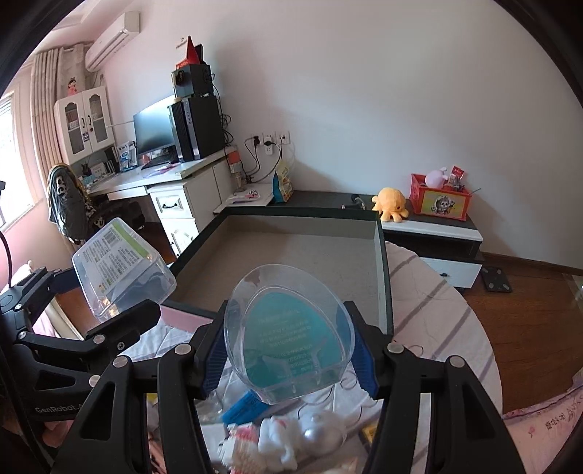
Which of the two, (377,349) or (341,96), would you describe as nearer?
(377,349)

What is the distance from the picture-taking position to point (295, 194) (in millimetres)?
1359

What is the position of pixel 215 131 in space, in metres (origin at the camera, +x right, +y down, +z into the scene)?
(-0.429, -0.709, 1.164)

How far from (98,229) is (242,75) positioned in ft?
4.833

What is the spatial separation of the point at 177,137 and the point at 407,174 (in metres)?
1.331

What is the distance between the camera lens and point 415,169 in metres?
1.091

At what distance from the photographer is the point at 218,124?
1176mm

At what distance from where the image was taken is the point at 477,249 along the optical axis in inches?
33.50

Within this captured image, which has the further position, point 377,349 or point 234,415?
point 234,415

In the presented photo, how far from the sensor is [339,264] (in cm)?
32.9

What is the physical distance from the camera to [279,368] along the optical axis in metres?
0.091

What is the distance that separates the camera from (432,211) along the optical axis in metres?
0.992

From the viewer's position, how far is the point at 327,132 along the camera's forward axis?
1.139 m

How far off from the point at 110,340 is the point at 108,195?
1712 mm

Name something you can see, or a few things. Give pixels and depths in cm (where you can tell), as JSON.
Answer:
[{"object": "clear egg-shaped case", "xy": [289, 328]}, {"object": "worktop", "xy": [437, 302], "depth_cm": 24.3}]

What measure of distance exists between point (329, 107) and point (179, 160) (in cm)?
93.5

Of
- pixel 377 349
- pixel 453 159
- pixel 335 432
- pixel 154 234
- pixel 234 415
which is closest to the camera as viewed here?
pixel 377 349

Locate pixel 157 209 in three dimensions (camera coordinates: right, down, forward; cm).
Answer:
(-74.0, -22.9, 112.1)
